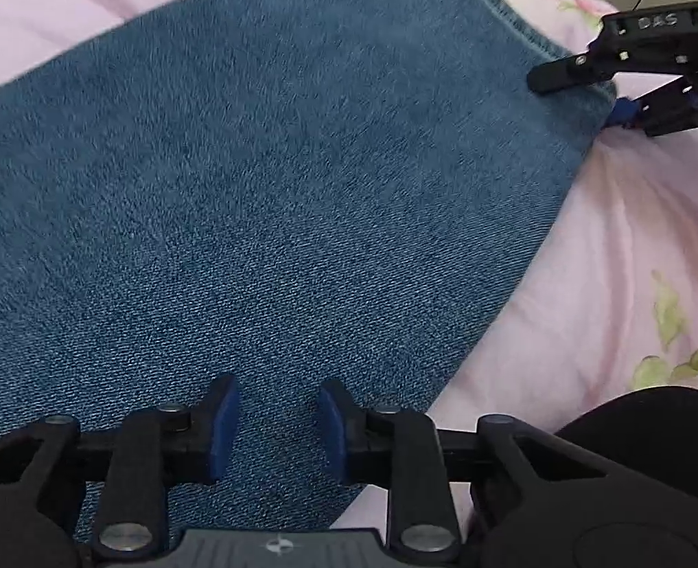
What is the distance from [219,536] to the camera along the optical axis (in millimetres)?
61

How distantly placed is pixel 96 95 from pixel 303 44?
0.102 meters

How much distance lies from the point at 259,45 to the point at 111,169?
9.7 centimetres

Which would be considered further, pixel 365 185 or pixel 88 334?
pixel 365 185

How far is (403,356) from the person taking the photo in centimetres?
17.1

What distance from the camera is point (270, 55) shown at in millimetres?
220

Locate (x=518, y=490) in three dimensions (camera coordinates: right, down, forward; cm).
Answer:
(2.8, 3.3, 7.5)

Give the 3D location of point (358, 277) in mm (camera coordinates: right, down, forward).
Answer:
(3, -2, 177)

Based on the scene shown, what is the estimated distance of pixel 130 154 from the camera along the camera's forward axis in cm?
17.8

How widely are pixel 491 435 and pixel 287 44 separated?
202mm

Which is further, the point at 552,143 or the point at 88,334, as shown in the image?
the point at 552,143

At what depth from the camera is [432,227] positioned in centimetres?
20.0

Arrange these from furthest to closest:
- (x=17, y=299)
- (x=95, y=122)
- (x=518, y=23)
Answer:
(x=518, y=23)
(x=95, y=122)
(x=17, y=299)

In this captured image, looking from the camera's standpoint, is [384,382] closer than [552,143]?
Yes

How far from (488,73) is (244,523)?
9.76 inches

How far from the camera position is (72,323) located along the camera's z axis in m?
0.148

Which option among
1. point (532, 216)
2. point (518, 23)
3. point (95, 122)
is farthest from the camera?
point (518, 23)

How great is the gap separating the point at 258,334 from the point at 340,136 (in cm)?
9.1

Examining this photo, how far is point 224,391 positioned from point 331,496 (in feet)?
0.174

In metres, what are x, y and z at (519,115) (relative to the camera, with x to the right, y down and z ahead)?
(0.091, -0.086, 0.248)

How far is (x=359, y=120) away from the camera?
0.209 m

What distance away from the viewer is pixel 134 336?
15.1 centimetres

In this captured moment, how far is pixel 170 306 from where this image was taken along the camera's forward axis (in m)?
0.156
